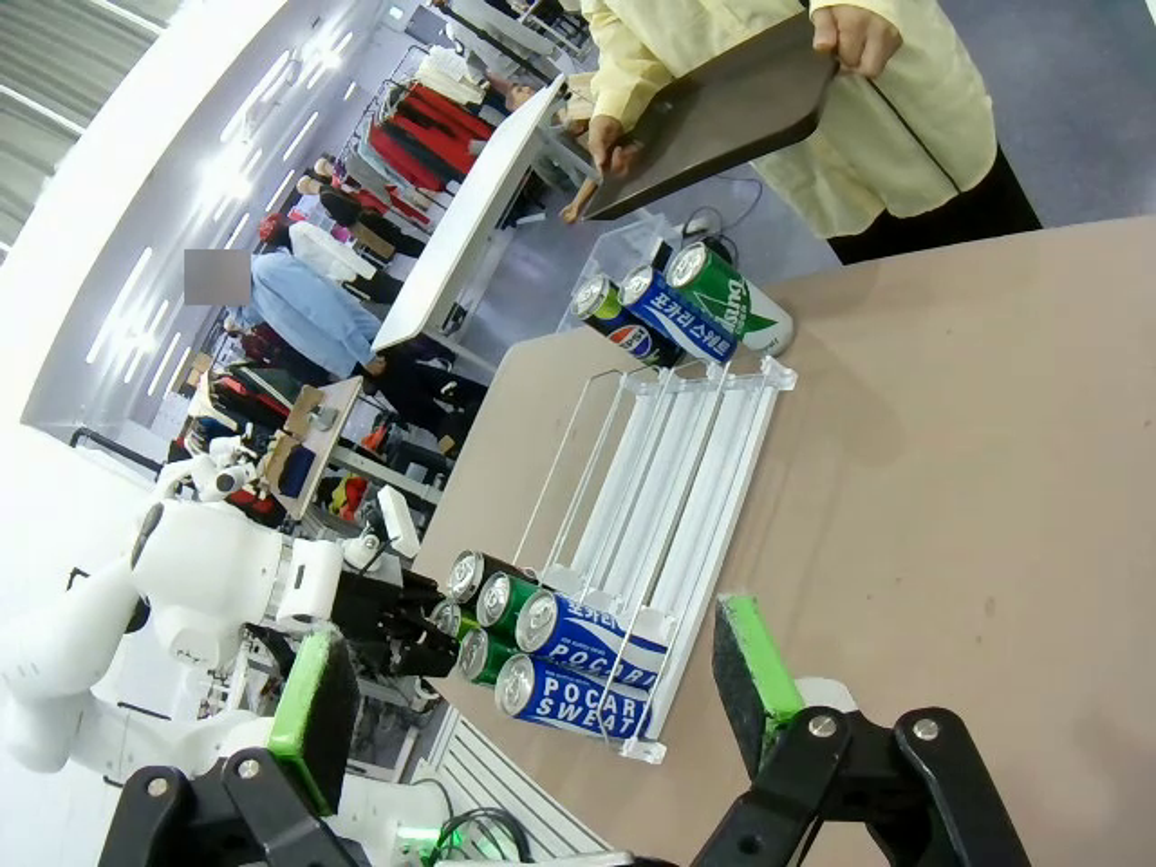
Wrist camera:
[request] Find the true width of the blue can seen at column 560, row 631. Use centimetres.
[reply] 5.1
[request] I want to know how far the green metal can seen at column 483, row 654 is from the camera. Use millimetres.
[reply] 555
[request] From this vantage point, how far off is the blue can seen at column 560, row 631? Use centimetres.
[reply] 49.5
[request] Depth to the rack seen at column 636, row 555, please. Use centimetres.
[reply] 66.5
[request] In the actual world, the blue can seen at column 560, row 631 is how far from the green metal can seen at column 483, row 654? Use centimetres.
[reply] 10.0
